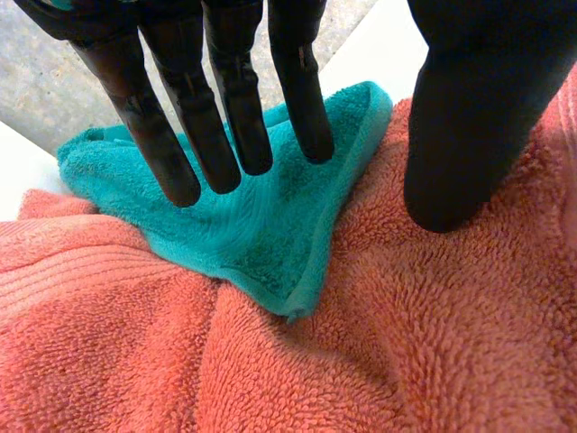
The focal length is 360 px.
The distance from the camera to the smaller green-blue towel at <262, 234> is 154 mm.
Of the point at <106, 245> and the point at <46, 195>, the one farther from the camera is the point at <46, 195>.
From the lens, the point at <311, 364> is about 99 mm away.
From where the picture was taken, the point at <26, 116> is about 407 mm away.
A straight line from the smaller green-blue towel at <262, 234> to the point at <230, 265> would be 19 mm long.
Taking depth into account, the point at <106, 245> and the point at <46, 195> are 104 mm apart.
